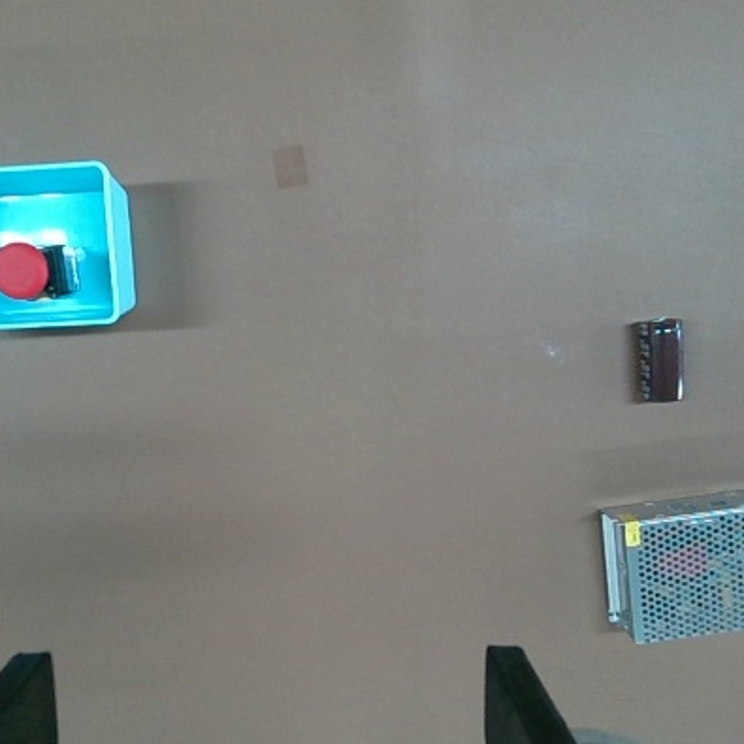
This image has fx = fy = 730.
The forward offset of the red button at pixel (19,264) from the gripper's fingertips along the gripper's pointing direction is 337 mm.
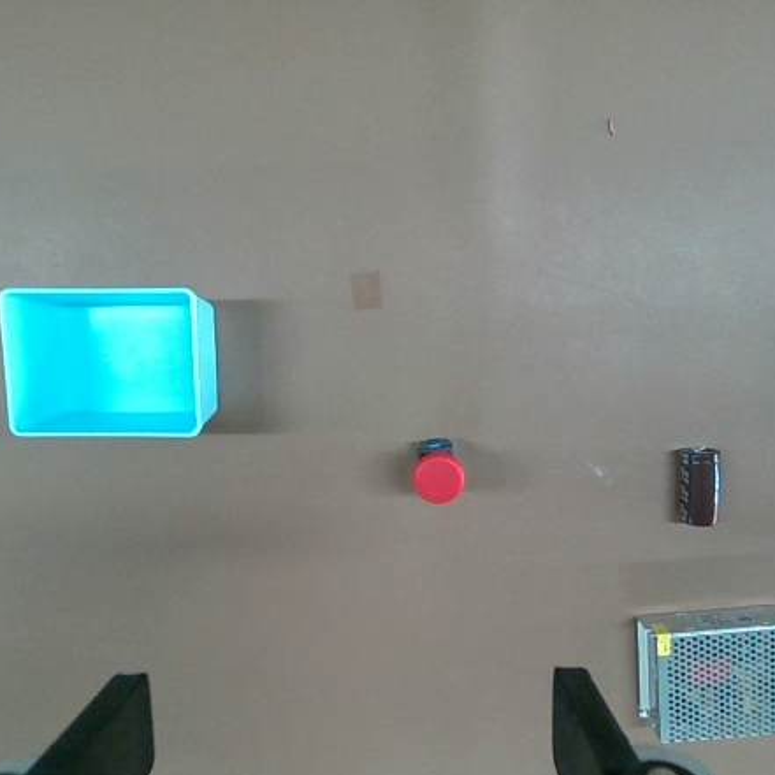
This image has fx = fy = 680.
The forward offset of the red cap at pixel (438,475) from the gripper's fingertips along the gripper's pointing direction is 338 mm.
